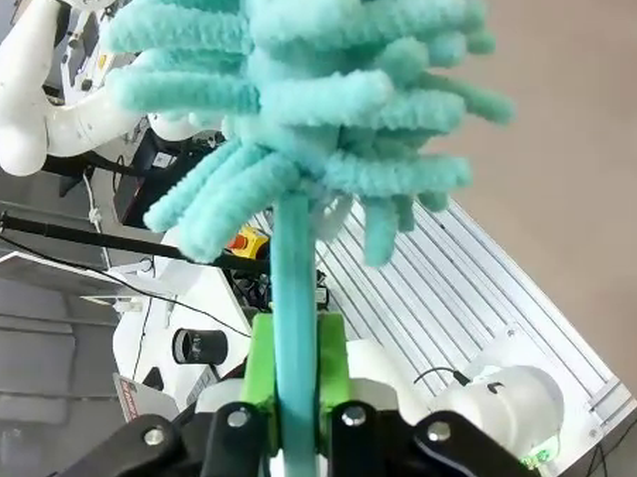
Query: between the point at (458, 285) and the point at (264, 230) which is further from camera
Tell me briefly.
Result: The point at (264, 230) lies farther out.
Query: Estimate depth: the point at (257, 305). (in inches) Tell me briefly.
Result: 47.1 inches from the camera.
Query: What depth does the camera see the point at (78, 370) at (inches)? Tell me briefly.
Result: 136.8 inches from the camera.
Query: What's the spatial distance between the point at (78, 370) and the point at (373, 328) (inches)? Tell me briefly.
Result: 128.4 inches
